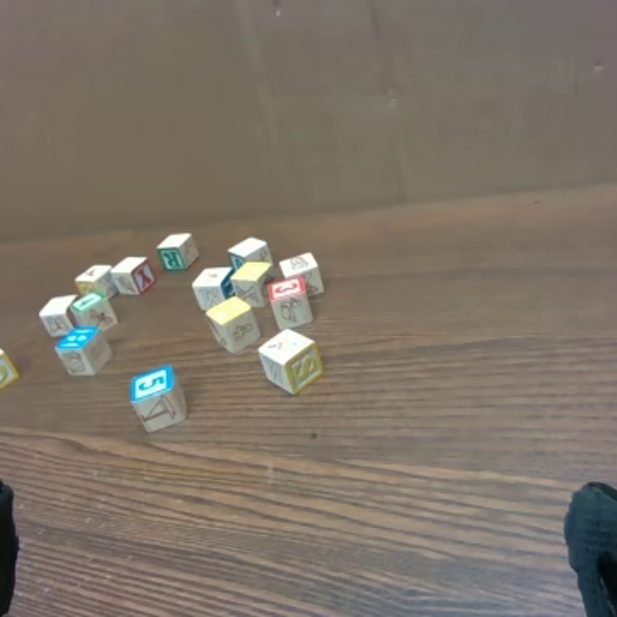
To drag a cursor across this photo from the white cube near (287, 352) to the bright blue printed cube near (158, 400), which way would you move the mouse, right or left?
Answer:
left
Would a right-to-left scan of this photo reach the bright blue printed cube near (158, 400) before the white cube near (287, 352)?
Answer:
no
